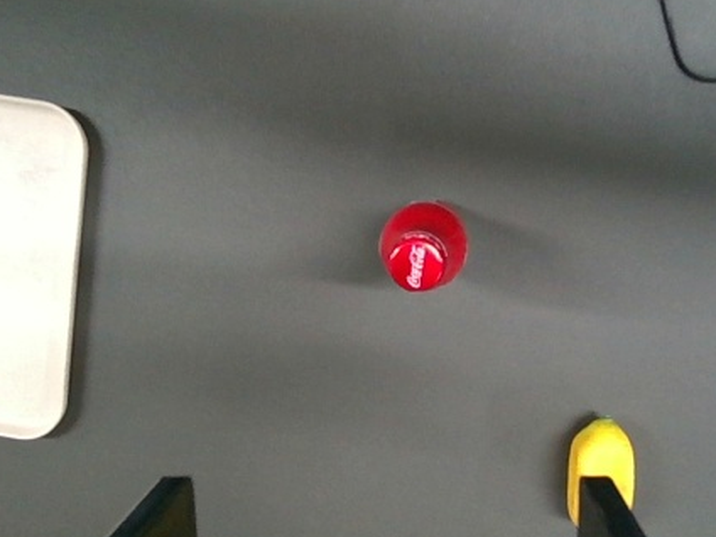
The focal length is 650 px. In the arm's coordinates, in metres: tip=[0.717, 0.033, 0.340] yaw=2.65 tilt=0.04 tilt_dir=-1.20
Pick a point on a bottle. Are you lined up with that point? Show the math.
Bottle: pixel (424, 240)
Spot straight below the gripper: (422, 288)
Offset right in the picture ~ 0.007 m
Offset up in the picture ~ 0.048 m
Picture right, in the arm's axes = (cos(yaw), sin(yaw)) = (cos(2.65), sin(2.65)) = (-0.882, 0.472)
Picture up, in the arm's axes = (-sin(yaw), cos(yaw)) = (-0.472, -0.882)
Move = offset right * picture right + offset up * picture up = 0.007 * (-0.882, 0.472) + 0.048 * (-0.472, -0.882) = (-0.029, -0.039) m
Goal = tip + move = (0.717, 0.033) + (-0.029, -0.039) = (0.688, -0.006) m
Distance to move = sqrt((-0.029)**2 + (-0.039)**2) = 0.049 m
Lined up (within 0.02 m)? 0.049 >= 0.02, so no
